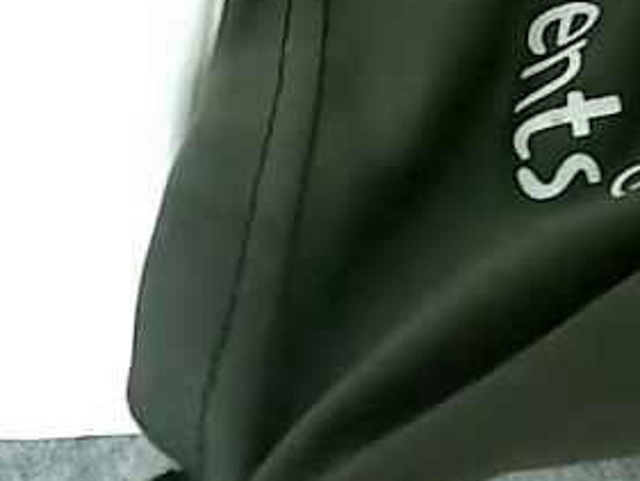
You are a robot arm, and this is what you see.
**Which one's further back, pixel (235, 420) or pixel (94, 331)?
a. pixel (235, 420)
b. pixel (94, 331)**
b.

**How much is the distance from pixel (308, 338) to pixel (267, 302) (centimetres)?**
0.7 centimetres

**In this photo, does pixel (23, 320) lie less than 7.6 centimetres from the point the shot was taken from?
a. No
b. Yes**
a.

**does pixel (308, 338) sit further than 6 centimetres away from the lens
a. No
b. Yes**
b.

**Say which is more distant from the camera: pixel (267, 302) or pixel (194, 17).
a. pixel (194, 17)
b. pixel (267, 302)**
a.

**From the camera, how far is pixel (42, 363)?
a. 33.6 centimetres
b. 16.0 centimetres
c. 70.7 centimetres**
b.

